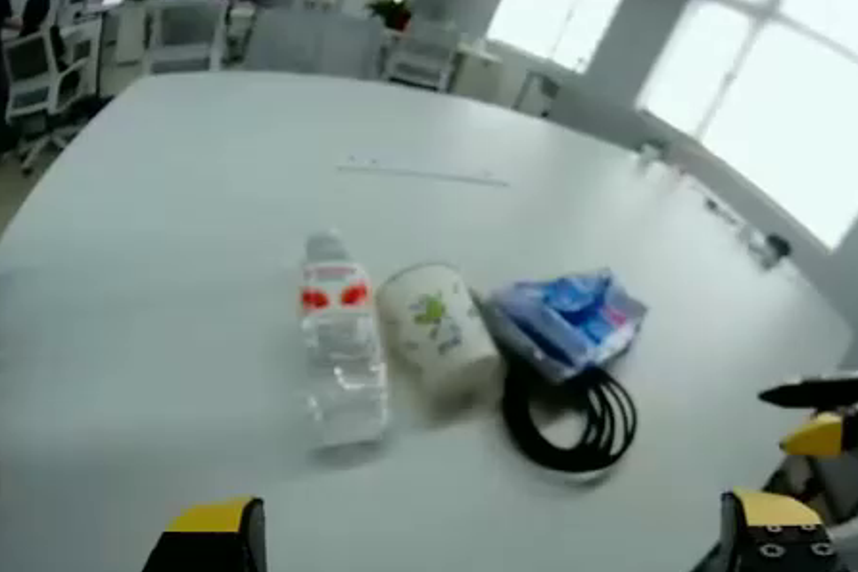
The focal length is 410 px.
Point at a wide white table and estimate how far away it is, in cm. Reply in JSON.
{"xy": [175, 221], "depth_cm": 31.4}
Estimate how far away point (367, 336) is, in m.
0.249
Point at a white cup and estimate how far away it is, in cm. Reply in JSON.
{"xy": [436, 325], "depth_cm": 26.5}
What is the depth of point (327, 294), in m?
0.245
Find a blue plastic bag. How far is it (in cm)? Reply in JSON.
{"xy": [572, 317], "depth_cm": 33.1}
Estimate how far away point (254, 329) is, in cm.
27.1
